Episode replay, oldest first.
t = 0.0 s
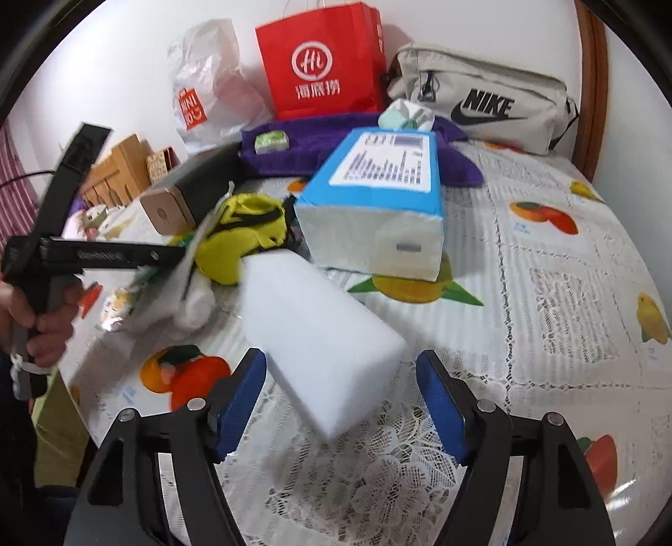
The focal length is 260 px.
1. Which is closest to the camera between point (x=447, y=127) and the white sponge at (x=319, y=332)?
white sponge at (x=319, y=332)
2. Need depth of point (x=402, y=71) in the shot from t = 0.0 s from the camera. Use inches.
13.4
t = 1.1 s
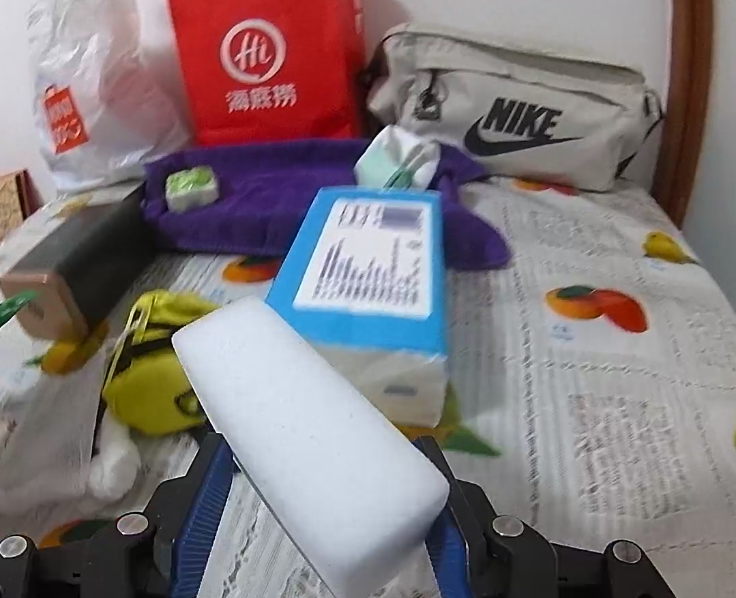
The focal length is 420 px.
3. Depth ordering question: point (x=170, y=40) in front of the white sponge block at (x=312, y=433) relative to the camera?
no
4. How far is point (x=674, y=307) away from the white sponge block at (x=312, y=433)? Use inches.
13.0
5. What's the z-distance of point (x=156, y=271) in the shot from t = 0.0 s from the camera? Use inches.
8.1
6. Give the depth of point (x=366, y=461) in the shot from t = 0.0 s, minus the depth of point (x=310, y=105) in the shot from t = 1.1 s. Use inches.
-15.1
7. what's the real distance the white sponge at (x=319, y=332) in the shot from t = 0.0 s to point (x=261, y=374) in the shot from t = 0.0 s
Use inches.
1.4
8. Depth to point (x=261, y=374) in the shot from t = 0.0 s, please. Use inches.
4.2
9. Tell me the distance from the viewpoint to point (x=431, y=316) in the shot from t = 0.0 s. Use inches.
5.8
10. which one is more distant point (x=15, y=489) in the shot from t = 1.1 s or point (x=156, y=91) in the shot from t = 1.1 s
point (x=156, y=91) in the shot from t = 1.1 s
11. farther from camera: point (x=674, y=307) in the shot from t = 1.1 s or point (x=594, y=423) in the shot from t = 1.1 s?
point (x=674, y=307) in the shot from t = 1.1 s
